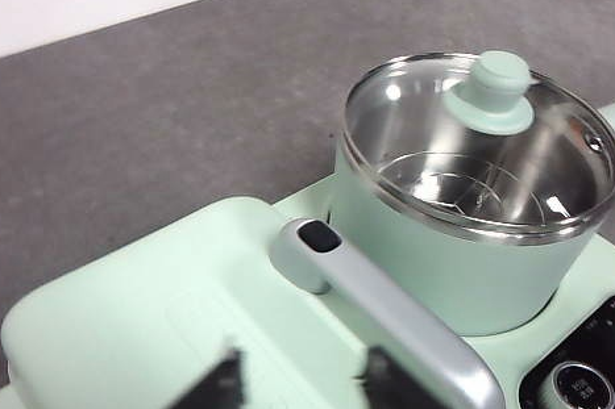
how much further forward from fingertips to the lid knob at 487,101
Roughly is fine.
8in ahead.
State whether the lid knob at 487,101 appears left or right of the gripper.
Easy: right.
